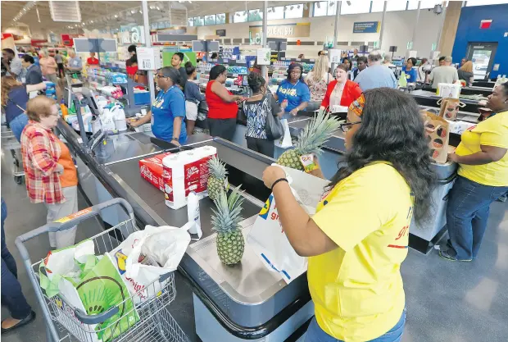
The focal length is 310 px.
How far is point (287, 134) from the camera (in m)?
3.641
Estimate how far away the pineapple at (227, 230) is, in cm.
143.2
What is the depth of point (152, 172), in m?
2.246
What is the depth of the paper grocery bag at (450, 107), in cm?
380.9
